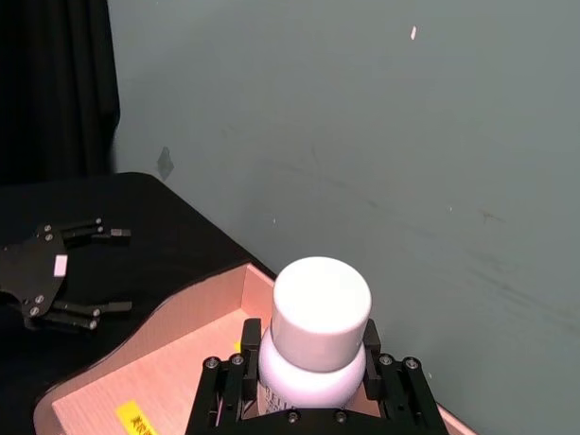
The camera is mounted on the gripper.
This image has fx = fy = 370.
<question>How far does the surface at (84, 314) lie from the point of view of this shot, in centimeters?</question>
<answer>The surface at (84, 314) sits about 29.5 centimeters away.</answer>
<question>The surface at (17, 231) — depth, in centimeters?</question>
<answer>The surface at (17, 231) sits about 56.8 centimeters away.</answer>
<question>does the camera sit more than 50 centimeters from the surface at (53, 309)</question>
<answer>No.</answer>
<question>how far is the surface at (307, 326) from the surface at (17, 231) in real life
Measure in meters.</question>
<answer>Roughly 0.619 meters in a straight line.</answer>
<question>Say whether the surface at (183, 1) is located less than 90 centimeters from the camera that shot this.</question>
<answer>Yes.</answer>
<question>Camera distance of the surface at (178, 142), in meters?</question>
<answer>Maybe 0.728 meters.</answer>
